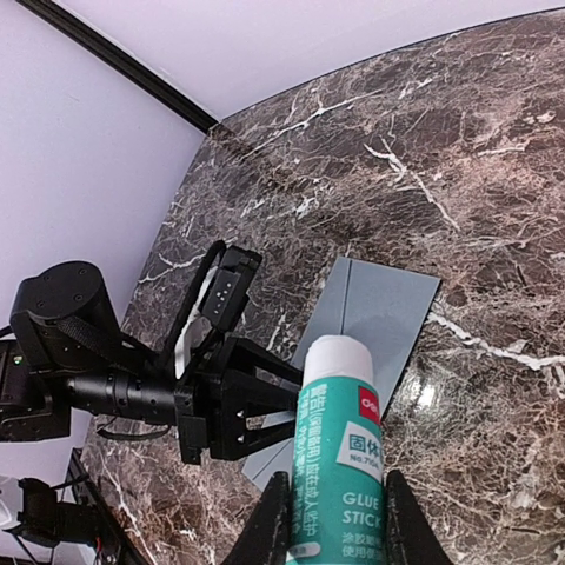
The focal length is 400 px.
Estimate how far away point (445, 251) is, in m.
0.302
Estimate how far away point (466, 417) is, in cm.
23.9
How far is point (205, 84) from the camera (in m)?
0.687
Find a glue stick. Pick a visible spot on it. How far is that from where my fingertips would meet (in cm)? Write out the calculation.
Where the fingertips would meet: at (336, 487), depth: about 9.4 cm
Glue stick: at (336, 452), depth: about 8.7 cm
Forward = object depth - fingertip depth = 8.7 - 9.4 = -0.7 cm
Right of the fingertips: about 0.0 cm
Down from the fingertips: about -1.3 cm
Straight-line distance = sqrt(forward^2 + right^2 + down^2) = sqrt((-0.7)^2 + 0.0^2 + (-1.3)^2) = 1.5 cm
